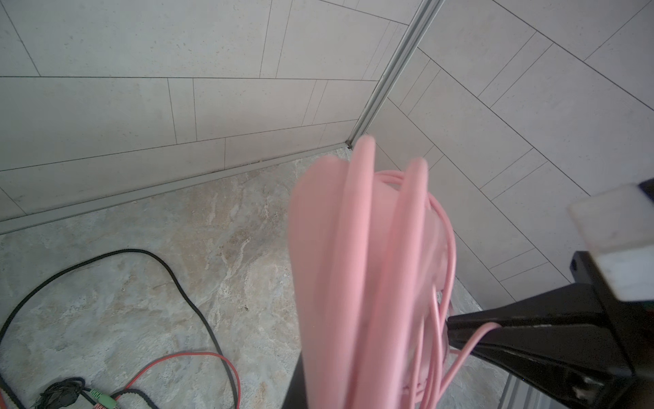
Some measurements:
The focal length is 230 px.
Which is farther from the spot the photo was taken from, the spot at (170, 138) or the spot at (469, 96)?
The spot at (469, 96), it's more distant.
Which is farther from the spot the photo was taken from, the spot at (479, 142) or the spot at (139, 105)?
The spot at (479, 142), it's more distant.
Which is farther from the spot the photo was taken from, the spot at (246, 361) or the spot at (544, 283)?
The spot at (544, 283), it's more distant.
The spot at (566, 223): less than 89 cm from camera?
yes
